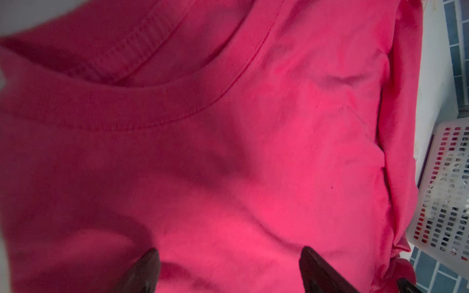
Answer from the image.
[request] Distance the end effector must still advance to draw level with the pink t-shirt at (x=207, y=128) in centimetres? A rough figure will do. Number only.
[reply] 4
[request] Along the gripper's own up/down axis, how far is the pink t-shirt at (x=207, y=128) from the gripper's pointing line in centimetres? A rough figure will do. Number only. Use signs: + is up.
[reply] 6
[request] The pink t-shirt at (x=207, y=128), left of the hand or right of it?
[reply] left
